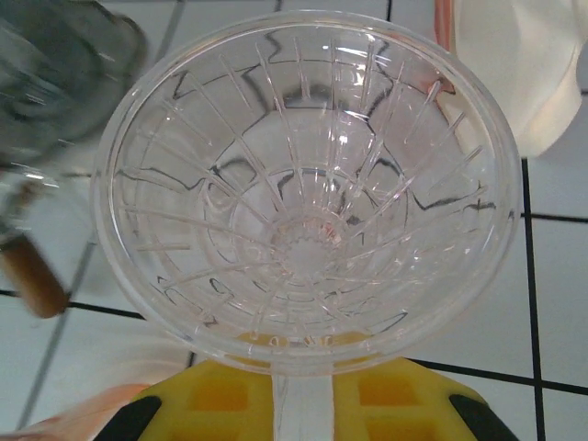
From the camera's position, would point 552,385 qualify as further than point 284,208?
Yes

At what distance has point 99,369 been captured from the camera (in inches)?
9.18

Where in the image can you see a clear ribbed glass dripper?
[308,194]

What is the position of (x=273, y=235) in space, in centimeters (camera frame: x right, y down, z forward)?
(-0.9, 0.5, 15.5)

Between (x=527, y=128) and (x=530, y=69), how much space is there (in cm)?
3.8

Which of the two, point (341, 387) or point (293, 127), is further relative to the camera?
point (293, 127)

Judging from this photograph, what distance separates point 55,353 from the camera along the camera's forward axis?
24.1 centimetres

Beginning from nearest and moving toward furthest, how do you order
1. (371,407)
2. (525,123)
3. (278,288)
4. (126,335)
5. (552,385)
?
(371,407) → (278,288) → (552,385) → (525,123) → (126,335)

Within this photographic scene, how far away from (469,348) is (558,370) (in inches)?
1.81

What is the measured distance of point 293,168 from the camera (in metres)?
0.156

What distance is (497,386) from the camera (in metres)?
0.199

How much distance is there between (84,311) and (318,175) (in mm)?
199

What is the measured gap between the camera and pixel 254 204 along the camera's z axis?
6.13 inches

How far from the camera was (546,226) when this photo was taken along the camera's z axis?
0.743 ft

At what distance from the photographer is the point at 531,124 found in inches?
8.53

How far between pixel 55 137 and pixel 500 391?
25.8 centimetres

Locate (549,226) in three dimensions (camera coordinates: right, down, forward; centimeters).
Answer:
(16.1, 0.1, 22.6)

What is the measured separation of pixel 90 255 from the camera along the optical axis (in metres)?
0.265
